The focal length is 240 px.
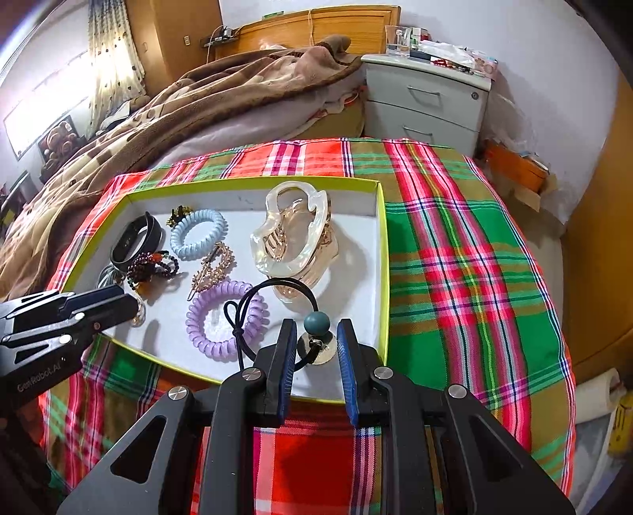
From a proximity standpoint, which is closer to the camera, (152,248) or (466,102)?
(152,248)

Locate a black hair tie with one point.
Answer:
(285,289)

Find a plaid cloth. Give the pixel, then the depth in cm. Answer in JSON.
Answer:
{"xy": [455, 246], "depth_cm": 16.7}

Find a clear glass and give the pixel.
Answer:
[397,39]

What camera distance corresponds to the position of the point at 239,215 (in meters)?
0.206

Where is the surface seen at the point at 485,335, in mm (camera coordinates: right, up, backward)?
(110, -45, -124)

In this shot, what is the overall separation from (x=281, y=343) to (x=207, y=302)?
0.263ft

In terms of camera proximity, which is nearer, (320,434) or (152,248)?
(320,434)

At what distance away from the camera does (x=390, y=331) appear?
13.8 cm

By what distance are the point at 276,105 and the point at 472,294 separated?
1.880 feet

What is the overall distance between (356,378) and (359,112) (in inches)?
33.77

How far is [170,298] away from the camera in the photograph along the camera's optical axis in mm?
160

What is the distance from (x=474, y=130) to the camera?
0.515 metres

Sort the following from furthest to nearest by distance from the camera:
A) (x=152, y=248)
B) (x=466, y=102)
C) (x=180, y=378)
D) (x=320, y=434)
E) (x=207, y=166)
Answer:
(x=466, y=102) → (x=207, y=166) → (x=152, y=248) → (x=180, y=378) → (x=320, y=434)

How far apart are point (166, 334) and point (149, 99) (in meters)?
2.491

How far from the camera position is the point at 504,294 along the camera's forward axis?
138 millimetres

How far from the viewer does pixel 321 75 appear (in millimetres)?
555

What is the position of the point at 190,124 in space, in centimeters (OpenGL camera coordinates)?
(-27.5, 31.1, -42.0)

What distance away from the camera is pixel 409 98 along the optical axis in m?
0.569

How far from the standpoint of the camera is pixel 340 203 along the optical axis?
0.191m
